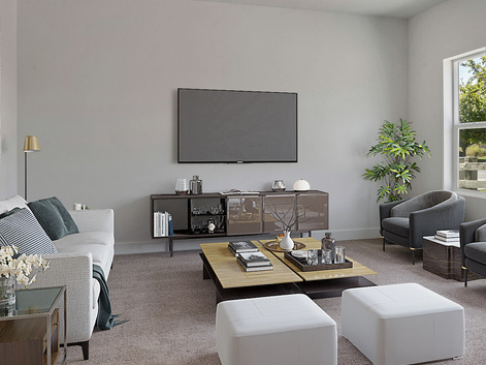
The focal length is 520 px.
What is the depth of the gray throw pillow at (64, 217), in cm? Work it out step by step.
Edges: (54, 196), (73, 233)
Real size ≈ 37.7 cm
Apparent size = √((73 − 54)² + (233 − 196)²) = 42 px
Distance = focal length × real size / apparent size = 520 × 37.7 / 42 = 466.8 cm
